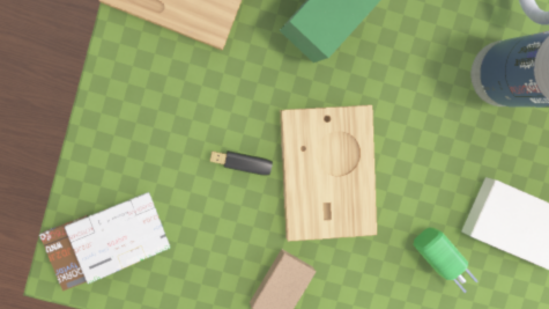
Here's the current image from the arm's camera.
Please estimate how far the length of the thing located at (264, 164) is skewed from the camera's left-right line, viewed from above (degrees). 12
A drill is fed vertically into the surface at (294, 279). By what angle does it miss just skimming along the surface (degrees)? 90
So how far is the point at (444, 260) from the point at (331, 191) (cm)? 11
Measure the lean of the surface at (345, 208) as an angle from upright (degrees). 90
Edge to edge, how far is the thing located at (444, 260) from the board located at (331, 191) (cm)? 3
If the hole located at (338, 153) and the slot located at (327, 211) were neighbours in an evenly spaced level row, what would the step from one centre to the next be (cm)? 5
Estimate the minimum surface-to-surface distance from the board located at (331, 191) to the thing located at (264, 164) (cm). 1
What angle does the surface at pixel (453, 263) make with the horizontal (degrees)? 1
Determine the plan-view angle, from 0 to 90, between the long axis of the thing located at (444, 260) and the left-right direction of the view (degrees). 49
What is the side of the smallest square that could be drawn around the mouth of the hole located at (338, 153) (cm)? 4
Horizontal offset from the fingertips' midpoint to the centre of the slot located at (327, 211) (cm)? 12
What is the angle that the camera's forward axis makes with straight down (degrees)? 10
